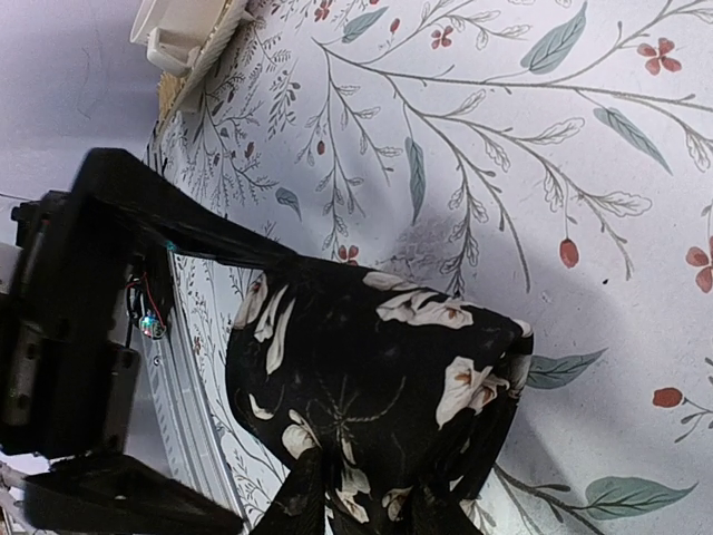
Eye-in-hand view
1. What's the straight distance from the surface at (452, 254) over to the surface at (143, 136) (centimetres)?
Roughly 54.4 cm in a straight line.
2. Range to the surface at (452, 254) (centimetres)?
Roughly 12.5 cm from the viewpoint.
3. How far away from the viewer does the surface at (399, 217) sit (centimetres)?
Looks like 14.3 cm.
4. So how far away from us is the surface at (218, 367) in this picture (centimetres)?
Roughly 23.9 cm from the viewpoint.
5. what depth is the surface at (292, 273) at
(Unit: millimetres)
Around 100 mm.
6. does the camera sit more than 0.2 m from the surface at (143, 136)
Yes.
